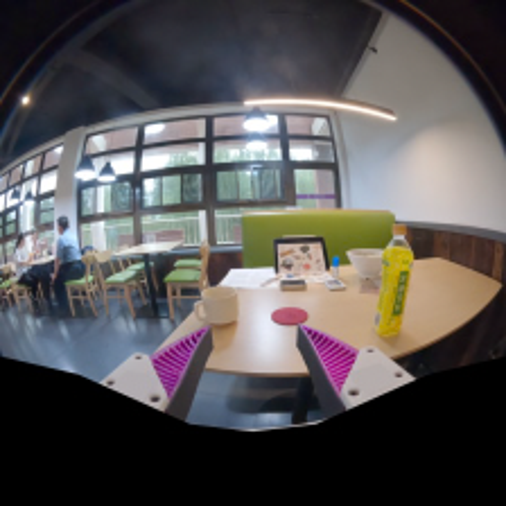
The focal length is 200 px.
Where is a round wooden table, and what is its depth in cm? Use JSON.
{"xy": [339, 317], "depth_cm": 44.2}
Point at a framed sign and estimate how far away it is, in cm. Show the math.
Location: (299, 256)
Opposite edges: (274, 256), (326, 256)
Span in the image = 326 - 274 = 52 px
Actual span ~ 25.2 cm
Distance = focal length * actual span / span in the image = 200 * 25.2 / 52 = 96.9 cm
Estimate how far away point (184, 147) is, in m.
3.097
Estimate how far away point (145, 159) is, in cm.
302.7
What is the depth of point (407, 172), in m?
1.341
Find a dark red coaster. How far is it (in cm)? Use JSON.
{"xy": [290, 317], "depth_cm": 46.8}
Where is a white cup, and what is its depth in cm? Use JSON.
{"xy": [217, 308], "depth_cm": 43.1}
